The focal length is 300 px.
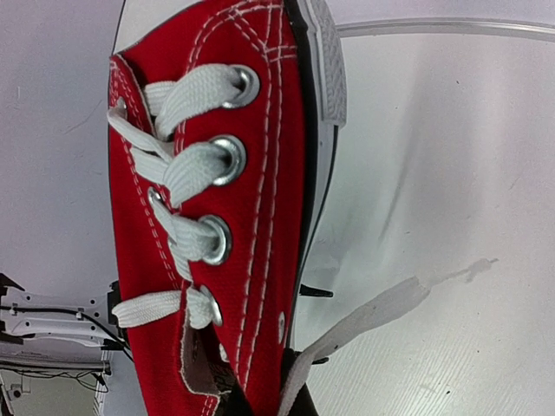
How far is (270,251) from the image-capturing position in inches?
2.48

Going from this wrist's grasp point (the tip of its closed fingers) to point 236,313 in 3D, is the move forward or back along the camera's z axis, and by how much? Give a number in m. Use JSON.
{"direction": "back", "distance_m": 0.032}

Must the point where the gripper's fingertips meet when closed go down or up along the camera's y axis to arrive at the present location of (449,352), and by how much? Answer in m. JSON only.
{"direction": "down", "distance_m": 0.113}

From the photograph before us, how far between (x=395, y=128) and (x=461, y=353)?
0.309 m

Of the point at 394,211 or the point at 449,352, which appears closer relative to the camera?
the point at 449,352

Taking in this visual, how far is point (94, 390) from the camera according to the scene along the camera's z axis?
0.772 m

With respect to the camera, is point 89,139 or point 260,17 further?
point 89,139

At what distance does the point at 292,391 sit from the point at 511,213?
337 mm

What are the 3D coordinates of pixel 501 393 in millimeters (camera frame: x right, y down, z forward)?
(254, 204, 217)

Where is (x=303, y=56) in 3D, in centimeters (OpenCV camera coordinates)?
(0.8, -3.5, 6.3)

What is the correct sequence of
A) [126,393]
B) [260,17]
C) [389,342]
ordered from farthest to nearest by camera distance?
[126,393] > [389,342] > [260,17]

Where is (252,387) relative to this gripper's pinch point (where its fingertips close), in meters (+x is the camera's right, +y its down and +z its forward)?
(-0.007, -0.010, -0.033)

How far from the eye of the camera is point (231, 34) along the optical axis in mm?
62

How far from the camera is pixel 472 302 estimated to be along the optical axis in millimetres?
274

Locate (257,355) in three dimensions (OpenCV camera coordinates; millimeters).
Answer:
(-3, 33, 62)

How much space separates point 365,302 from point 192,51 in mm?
363

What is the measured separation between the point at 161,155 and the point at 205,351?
0.055 metres

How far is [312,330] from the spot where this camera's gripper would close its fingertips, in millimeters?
331

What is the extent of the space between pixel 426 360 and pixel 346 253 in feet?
0.585

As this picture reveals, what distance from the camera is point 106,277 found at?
2.381ft

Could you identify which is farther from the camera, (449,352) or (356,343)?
(356,343)

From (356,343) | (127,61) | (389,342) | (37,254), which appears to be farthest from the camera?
(37,254)

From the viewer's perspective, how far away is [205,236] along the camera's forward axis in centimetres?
6.2

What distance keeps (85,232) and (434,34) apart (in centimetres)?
86.3

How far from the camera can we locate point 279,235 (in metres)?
0.064

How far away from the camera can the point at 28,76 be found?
46.9 cm

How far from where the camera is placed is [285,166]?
63 mm
